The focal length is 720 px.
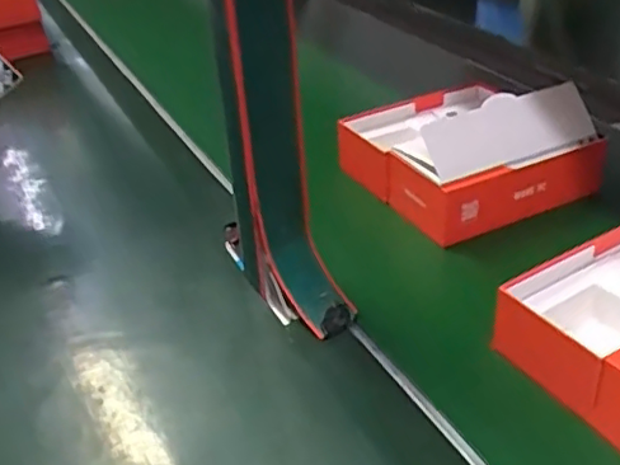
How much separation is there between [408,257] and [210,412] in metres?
0.27

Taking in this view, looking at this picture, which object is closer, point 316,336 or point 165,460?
point 165,460

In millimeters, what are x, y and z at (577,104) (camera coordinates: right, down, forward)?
(247, -118, 656)

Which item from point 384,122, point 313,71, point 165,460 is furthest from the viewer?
point 313,71

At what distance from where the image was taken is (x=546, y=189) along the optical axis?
2.121 ft

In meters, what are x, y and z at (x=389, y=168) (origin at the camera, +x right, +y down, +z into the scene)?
(0.073, -0.059, 0.659)

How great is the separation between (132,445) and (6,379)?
5.09 inches

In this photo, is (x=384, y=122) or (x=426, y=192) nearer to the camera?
(x=426, y=192)

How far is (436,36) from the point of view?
1350 mm

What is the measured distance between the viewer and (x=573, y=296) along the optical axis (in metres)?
0.50

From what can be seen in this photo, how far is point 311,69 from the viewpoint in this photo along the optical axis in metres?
1.13

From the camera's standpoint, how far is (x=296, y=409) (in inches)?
18.39

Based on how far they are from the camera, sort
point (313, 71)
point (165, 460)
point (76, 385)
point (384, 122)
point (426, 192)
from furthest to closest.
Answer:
1. point (313, 71)
2. point (384, 122)
3. point (426, 192)
4. point (76, 385)
5. point (165, 460)

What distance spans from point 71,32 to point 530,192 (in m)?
0.84

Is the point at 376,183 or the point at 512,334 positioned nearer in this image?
the point at 512,334

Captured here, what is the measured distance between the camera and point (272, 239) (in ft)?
1.73

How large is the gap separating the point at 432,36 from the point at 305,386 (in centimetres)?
100.5

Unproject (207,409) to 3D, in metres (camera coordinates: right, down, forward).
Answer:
(-0.068, 0.117, 0.476)

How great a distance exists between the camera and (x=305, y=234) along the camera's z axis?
51.5 centimetres

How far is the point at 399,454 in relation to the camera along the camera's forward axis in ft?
1.40

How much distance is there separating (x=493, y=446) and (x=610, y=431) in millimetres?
211

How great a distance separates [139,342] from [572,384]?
0.997 feet

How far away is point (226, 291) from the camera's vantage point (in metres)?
0.58
